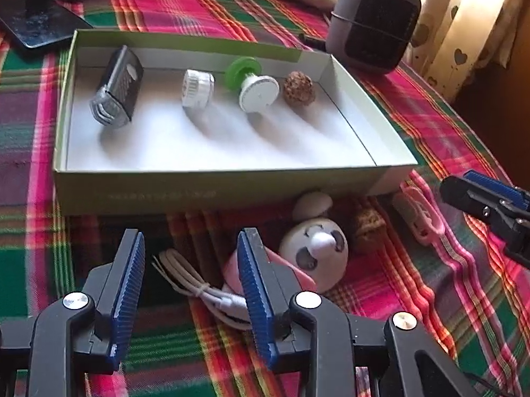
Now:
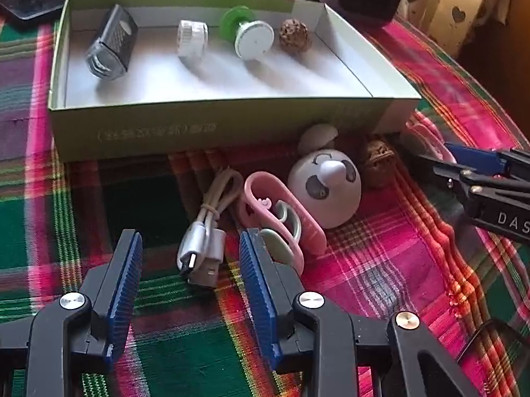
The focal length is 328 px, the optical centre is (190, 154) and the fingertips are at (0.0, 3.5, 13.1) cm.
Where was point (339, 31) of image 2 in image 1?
[342, 85]
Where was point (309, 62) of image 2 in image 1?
[311, 117]
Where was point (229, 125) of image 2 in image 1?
[228, 190]
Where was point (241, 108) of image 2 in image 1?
[240, 177]
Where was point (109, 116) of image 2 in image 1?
[112, 181]
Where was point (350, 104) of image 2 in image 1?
[347, 172]
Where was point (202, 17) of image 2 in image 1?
[208, 65]
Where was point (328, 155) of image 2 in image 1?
[320, 226]
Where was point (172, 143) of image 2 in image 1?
[172, 206]
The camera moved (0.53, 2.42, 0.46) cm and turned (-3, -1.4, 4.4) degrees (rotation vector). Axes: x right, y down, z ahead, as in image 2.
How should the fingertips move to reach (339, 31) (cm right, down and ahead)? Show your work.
Match in image 1: (342, 85)
Lens distortion: too large to triangulate
Estimated depth ≈ 27.1 cm
Right of the camera ≈ 14.0 cm
Down from the camera ≈ -11.7 cm
Offset = (right, down, depth) - fingertips = (14.0, -11.7, 27.1) - (0.0, 3.5, 13.1) = (14.0, -15.2, 14.0) cm
Between the fingers? no
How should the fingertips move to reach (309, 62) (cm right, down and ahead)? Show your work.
Match in image 1: (311, 117)
Lens distortion: too large to triangulate
Estimated depth ≈ 26.3 cm
Right of the camera ≈ 10.3 cm
Down from the camera ≈ -8.0 cm
Offset = (right, down, depth) - fingertips = (10.3, -8.0, 26.3) - (0.0, 3.5, 13.1) = (10.3, -11.5, 13.2) cm
Between the fingers? no
